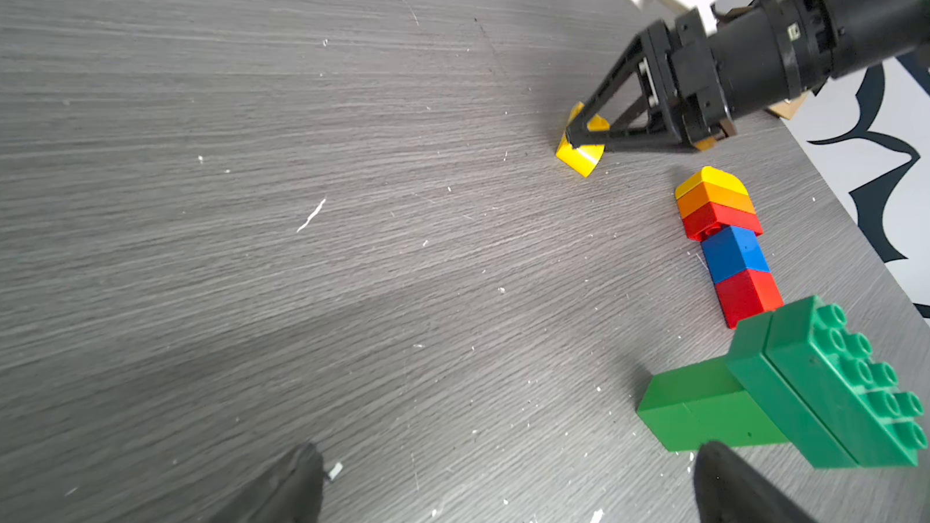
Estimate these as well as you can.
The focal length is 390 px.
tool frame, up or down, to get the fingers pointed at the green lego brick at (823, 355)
Down.
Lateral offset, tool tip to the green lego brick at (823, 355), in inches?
5.1 in right.
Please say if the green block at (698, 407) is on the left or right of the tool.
Right.
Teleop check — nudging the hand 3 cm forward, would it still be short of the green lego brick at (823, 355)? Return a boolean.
True
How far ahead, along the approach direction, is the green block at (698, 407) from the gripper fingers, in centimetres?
About 8.7 cm.
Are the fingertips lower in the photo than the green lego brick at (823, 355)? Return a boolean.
True.
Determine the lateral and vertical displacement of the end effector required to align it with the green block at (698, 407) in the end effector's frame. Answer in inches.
4.1 in right; 3.0 in down.
